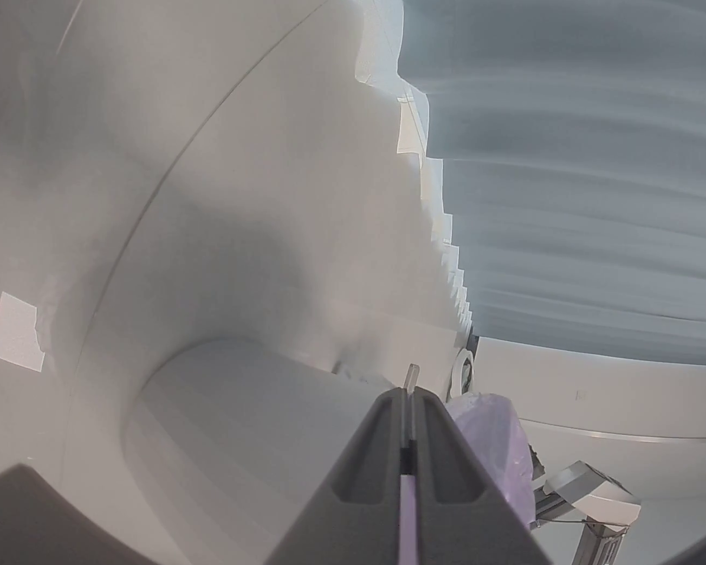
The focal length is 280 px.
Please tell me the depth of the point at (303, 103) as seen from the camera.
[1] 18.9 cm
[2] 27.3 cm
2
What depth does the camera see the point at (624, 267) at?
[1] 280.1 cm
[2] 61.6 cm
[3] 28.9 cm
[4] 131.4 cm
2
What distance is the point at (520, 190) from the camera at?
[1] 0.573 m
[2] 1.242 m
1
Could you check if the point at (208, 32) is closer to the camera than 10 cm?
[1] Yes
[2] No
2
